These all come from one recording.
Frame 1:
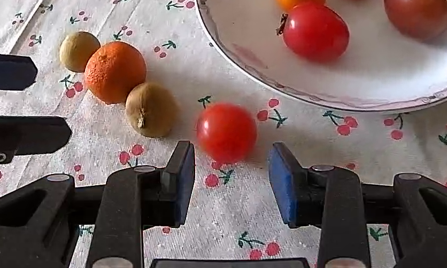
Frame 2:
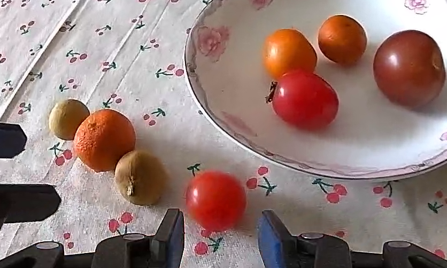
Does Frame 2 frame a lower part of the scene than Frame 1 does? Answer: no
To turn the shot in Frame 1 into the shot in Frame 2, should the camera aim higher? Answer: yes
